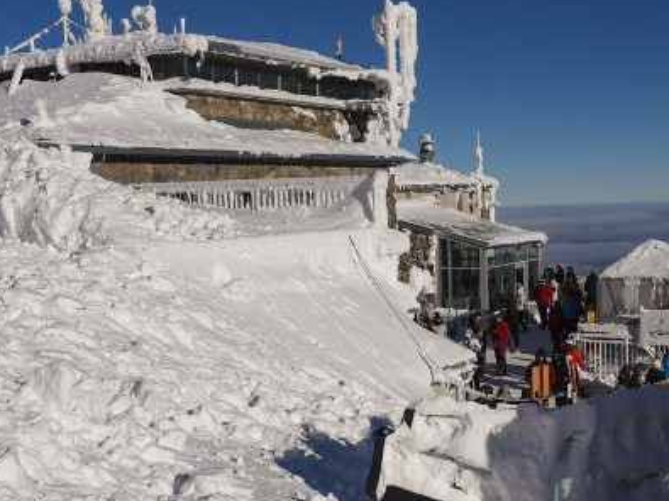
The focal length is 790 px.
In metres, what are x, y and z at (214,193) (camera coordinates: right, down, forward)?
(-2.57, -1.21, 18.02)

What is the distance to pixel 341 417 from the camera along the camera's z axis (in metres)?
8.95

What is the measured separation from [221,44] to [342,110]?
522cm

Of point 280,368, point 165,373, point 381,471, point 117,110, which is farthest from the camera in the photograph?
point 117,110

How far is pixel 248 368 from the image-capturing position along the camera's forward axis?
9654 mm

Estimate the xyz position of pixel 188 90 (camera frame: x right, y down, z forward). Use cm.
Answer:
(-425, -473, 2491)

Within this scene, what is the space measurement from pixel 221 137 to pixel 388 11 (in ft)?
38.7

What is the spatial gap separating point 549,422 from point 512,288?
63.6 ft

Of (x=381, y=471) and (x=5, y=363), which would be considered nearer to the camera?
(x=381, y=471)

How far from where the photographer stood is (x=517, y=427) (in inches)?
228

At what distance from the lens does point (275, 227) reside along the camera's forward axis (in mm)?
15209

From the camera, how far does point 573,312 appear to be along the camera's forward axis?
16.7 m

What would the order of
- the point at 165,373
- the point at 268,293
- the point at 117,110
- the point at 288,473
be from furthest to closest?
1. the point at 117,110
2. the point at 268,293
3. the point at 165,373
4. the point at 288,473

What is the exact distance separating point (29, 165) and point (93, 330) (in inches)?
230

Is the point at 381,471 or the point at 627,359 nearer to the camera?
the point at 381,471

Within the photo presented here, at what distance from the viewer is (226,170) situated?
20.7m

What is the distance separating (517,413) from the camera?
5.81 meters

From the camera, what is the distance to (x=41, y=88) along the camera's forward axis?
2467 cm

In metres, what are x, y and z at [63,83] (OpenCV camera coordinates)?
(-7.85, -4.84, 25.06)

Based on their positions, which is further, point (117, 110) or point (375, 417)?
point (117, 110)

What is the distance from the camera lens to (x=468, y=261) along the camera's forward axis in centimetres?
2386

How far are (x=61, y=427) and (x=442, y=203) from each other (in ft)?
87.6

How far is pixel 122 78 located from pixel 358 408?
18042 mm
